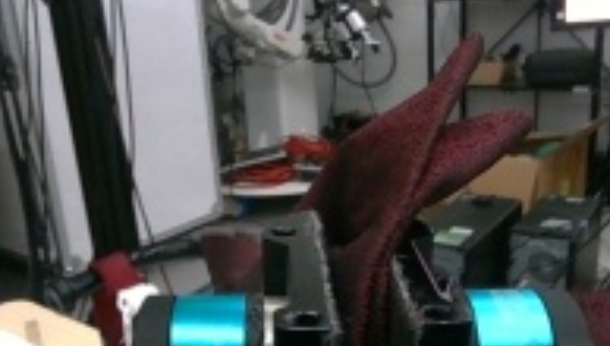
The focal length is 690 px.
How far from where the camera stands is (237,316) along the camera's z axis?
85 mm

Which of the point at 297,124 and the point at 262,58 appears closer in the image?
the point at 262,58

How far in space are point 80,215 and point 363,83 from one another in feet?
5.976

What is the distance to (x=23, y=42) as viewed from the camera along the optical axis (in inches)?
58.77

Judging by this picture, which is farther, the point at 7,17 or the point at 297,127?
the point at 297,127

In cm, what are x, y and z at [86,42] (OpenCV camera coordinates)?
(-42.5, -25.1, 133.7)

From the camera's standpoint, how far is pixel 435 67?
3.297 metres

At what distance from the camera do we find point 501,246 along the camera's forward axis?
163.2cm

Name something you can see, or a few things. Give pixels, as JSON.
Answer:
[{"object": "dark red bow tie", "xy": [400, 190]}]

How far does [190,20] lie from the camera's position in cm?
252.1

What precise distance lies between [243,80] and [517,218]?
179.6 cm

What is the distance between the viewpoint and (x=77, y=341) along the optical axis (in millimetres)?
622

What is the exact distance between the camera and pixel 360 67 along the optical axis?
3498 millimetres

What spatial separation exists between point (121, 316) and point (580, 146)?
8.101 ft

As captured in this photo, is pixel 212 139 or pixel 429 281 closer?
pixel 429 281

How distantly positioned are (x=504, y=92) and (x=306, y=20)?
36.31 inches

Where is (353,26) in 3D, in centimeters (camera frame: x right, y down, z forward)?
(20.8, -63.3, 309.1)

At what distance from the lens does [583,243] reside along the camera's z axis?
160.8 centimetres
